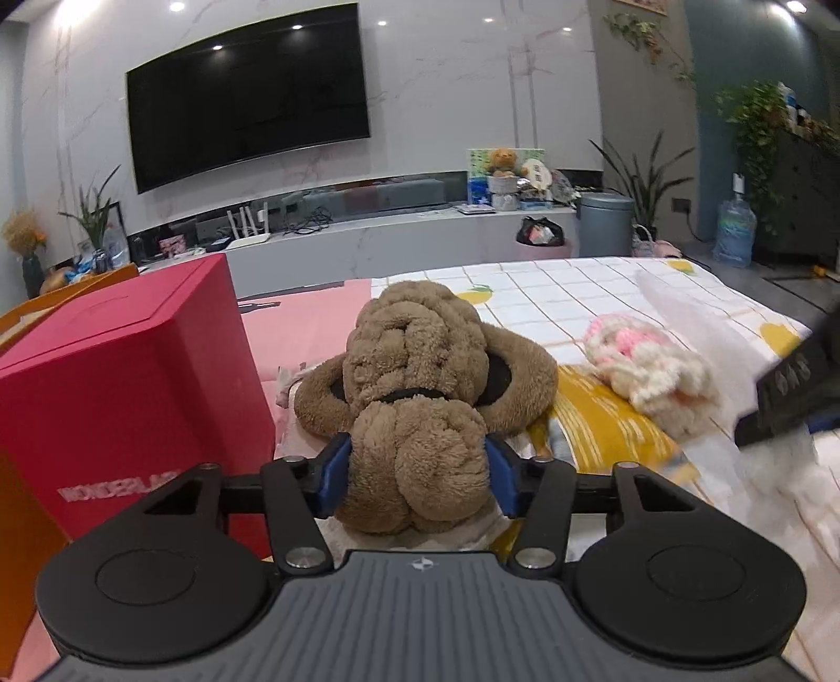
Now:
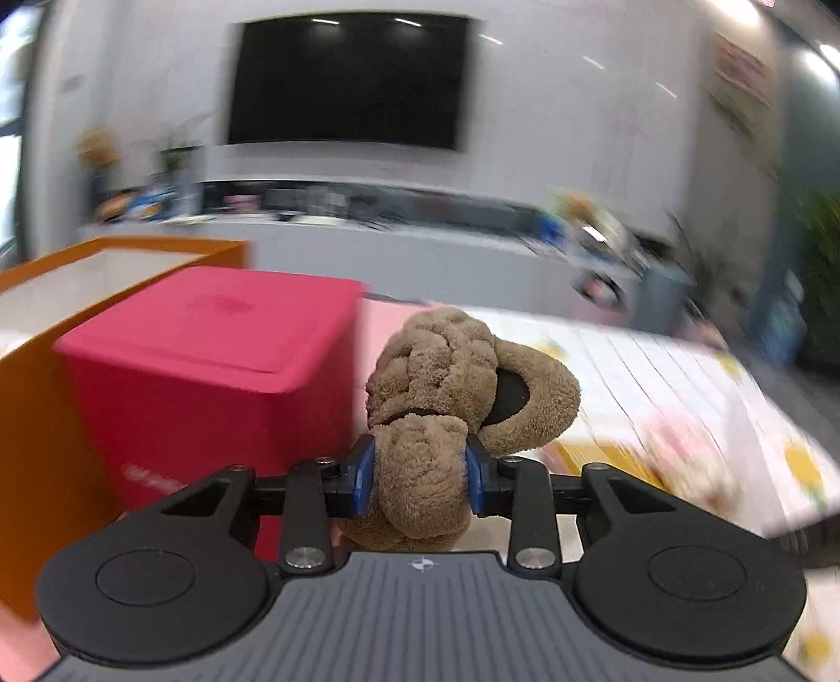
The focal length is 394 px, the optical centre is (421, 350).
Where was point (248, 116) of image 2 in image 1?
[158, 158]
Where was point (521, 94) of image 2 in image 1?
[414, 65]
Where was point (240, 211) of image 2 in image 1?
[170, 254]
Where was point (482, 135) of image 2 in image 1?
[386, 115]
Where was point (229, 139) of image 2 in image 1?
[139, 187]
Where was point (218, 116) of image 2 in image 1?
[129, 167]
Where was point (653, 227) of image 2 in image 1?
[576, 159]
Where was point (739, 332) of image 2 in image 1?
[692, 240]
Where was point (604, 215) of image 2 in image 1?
[524, 160]
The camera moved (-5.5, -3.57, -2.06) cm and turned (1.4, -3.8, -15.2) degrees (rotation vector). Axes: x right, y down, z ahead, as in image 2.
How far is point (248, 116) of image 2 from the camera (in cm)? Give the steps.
Same point in image 1: (158, 158)
Lens distortion: too large to triangulate
Depth by eye ~ 151.7 cm
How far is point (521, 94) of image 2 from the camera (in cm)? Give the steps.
Same point in image 1: (414, 65)
Lens distortion: too large to triangulate
Depth by eye ~ 149.7 cm
